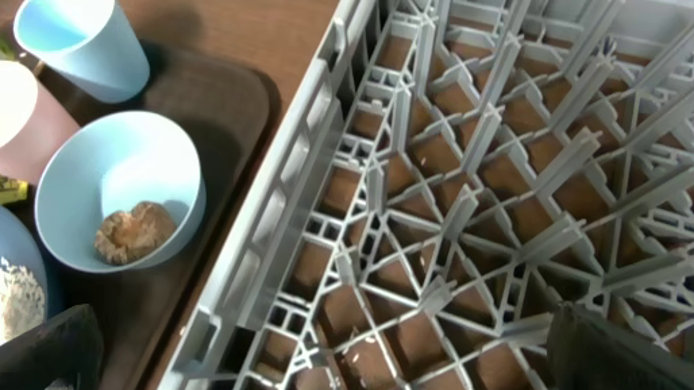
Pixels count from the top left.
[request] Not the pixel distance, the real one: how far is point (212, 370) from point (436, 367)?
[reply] Approx. 13.9 cm.
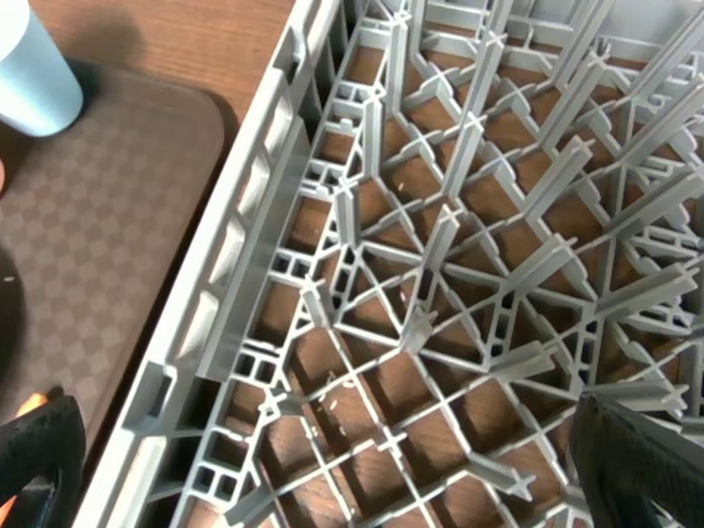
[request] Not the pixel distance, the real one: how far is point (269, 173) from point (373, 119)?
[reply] Approx. 6.5 cm.
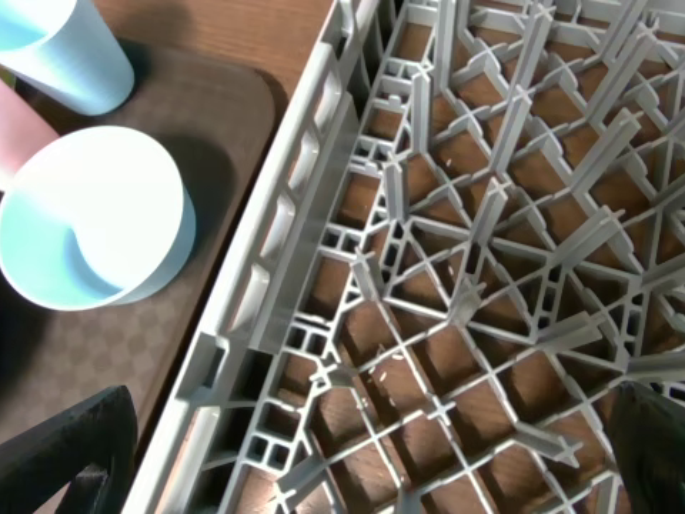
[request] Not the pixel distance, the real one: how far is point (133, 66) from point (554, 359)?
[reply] Approx. 37.7 cm.
